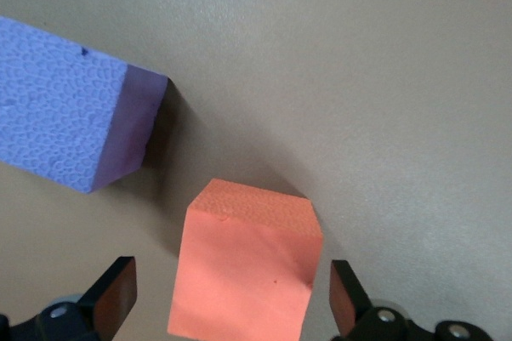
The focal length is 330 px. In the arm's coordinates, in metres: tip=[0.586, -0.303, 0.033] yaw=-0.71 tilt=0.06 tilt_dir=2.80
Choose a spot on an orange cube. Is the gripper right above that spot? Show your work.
Orange cube: at (244, 275)
Spot straight below the gripper: (233, 276)
Offset right in the image: about 0.007 m
Offset up in the image: about 0.010 m
Image right, in the arm's axes = (cos(yaw), sin(yaw)) = (cos(-0.71), sin(-0.71)) = (0.758, -0.652)
Image up, in the arm's axes = (-sin(yaw), cos(yaw)) = (0.652, 0.758)
Move = offset right * image right + offset up * image up = 0.007 * (0.758, -0.652) + 0.010 * (0.652, 0.758) = (0.012, 0.003) m
Target = tip + move = (0.586, -0.303) + (0.012, 0.003) = (0.598, -0.300) m
Length of the move = sqrt(0.012^2 + 0.003^2) = 0.012 m
Lined up (within 0.02 m)? 0.012 < 0.02, so yes
